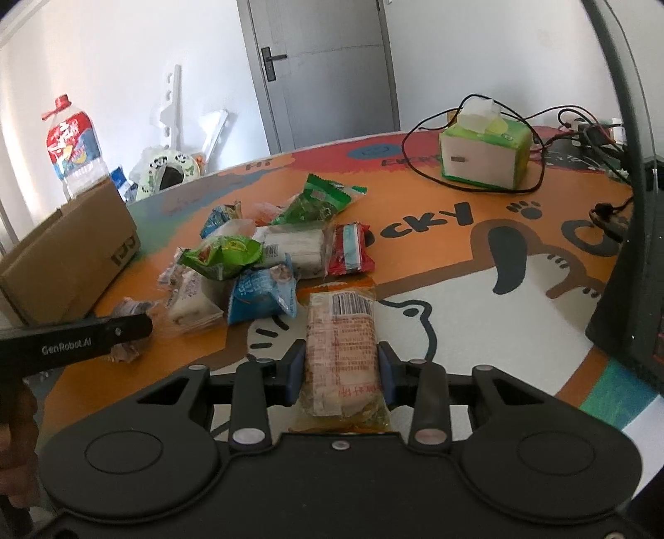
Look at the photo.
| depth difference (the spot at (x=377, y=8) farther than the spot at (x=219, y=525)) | 1.38 m |
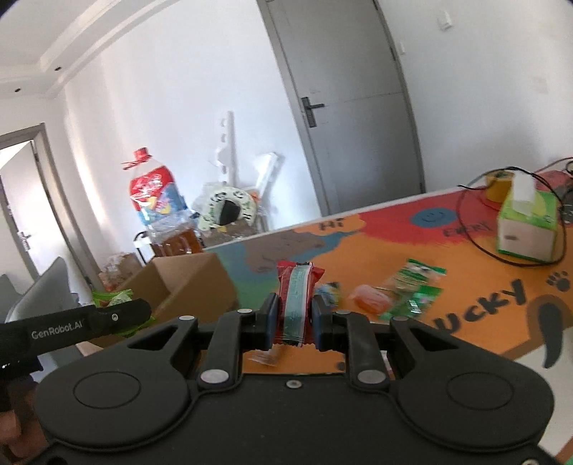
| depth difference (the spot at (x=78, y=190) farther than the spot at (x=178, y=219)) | 1.55 m |
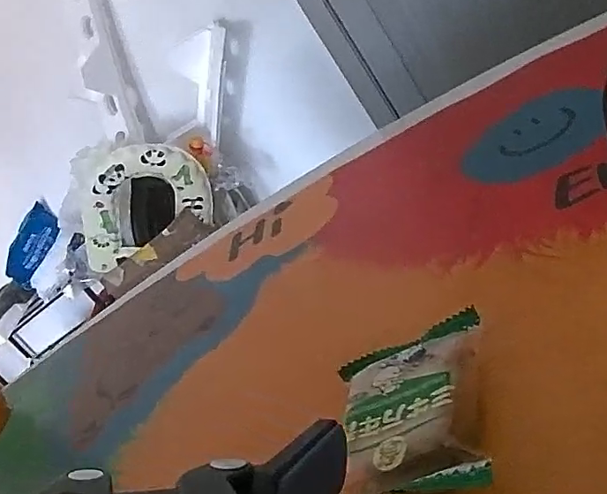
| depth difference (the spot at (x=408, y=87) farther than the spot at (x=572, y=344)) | 1.68 m |
